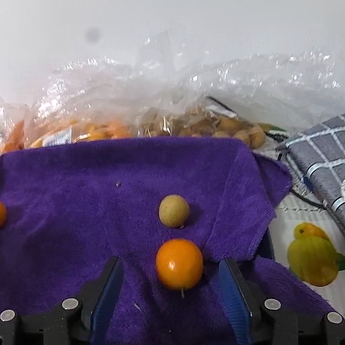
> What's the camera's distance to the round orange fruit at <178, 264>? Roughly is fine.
5 inches
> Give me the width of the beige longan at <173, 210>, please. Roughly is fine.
1 inch
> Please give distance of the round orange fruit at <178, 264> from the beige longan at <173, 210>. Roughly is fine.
2 inches
